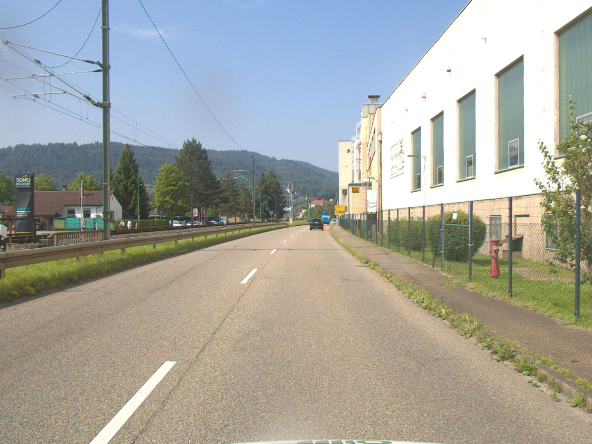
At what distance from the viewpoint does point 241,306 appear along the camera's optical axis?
10.6 metres

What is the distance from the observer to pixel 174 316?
9.42 metres

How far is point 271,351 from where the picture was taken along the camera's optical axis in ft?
22.9

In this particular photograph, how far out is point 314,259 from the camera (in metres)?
22.6

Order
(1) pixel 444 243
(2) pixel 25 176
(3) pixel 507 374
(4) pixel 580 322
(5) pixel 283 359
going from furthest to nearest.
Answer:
(2) pixel 25 176 → (1) pixel 444 243 → (4) pixel 580 322 → (5) pixel 283 359 → (3) pixel 507 374

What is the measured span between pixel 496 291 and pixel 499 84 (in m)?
15.2

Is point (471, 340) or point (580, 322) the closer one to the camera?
point (471, 340)

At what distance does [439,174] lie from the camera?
115 feet

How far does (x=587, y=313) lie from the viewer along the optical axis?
8.86 metres

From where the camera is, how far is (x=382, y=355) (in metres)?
6.95

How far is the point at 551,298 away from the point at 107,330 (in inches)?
293

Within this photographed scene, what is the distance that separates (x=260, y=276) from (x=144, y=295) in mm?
4492

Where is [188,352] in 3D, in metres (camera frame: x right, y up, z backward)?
(-1.23, -1.42, -6.88)

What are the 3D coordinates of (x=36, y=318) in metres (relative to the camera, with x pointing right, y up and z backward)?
(-3.92, -1.38, -9.15)

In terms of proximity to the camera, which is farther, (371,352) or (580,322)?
(580,322)

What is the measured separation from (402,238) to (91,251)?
551 inches

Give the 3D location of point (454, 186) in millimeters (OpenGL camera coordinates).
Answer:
(8305, 1777, -30966)

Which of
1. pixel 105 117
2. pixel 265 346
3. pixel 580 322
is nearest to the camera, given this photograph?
pixel 265 346

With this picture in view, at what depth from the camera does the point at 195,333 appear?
26.3 feet

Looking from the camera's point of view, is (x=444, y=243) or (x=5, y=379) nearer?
(x=5, y=379)

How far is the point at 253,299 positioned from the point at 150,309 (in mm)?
2177

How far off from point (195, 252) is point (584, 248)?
1830cm

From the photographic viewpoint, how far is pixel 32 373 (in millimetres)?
5971
